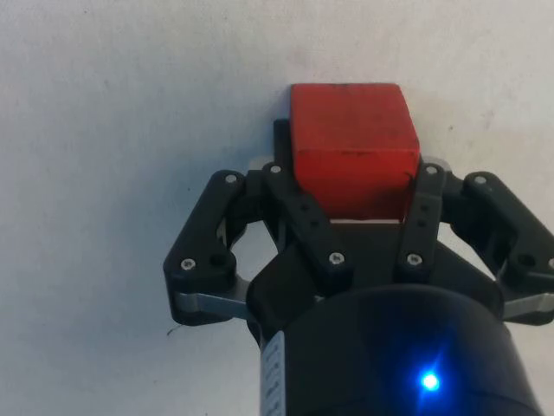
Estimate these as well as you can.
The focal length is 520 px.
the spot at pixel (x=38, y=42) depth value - 22 centimetres
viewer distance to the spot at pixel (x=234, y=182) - 19 centimetres
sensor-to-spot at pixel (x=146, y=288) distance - 33 centimetres
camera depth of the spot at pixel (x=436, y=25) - 22 centimetres
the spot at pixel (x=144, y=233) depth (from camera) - 30 centimetres
